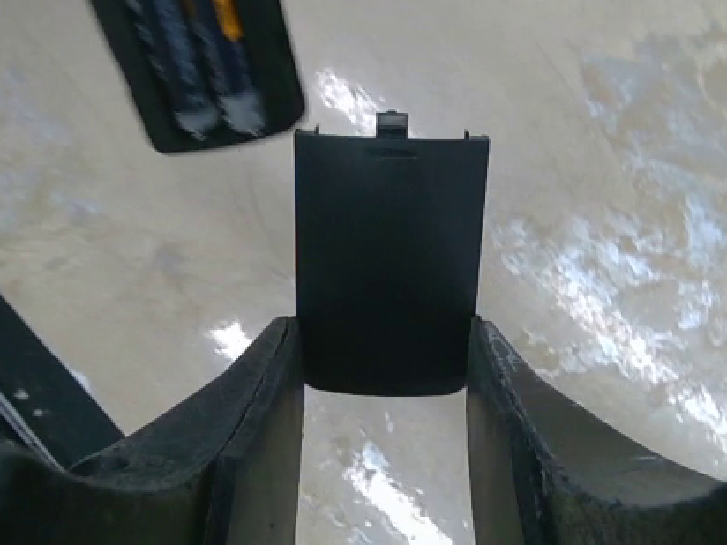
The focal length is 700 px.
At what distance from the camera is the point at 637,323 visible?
0.28 m

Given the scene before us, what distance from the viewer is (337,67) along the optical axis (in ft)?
1.07

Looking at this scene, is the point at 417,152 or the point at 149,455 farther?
the point at 417,152

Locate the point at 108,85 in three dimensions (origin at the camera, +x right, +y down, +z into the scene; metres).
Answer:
(-0.128, -0.094, 0.350)

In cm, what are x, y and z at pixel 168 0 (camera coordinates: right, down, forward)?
(-3.8, -5.3, 13.5)

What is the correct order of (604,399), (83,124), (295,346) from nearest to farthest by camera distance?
1. (295,346)
2. (604,399)
3. (83,124)

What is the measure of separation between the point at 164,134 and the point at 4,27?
0.27 meters

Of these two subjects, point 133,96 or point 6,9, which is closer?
point 133,96

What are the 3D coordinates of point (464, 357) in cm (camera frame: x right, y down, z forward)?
(2.2, 1.8, 14.8)

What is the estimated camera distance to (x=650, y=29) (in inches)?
11.85

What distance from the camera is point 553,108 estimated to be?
0.30m

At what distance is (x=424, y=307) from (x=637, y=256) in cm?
17.9

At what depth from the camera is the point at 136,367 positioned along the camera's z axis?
326 mm

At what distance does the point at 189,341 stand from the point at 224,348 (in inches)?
0.69

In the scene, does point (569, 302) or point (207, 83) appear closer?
point (207, 83)

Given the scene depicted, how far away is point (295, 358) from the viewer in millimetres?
127

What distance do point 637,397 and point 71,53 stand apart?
0.32m

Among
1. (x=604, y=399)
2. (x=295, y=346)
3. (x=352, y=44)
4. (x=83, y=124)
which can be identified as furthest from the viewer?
(x=83, y=124)

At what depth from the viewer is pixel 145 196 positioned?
0.34 meters

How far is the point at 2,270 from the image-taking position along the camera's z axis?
13.64 inches

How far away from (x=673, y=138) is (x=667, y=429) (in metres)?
0.12

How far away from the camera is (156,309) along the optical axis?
328mm

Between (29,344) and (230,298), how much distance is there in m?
0.10
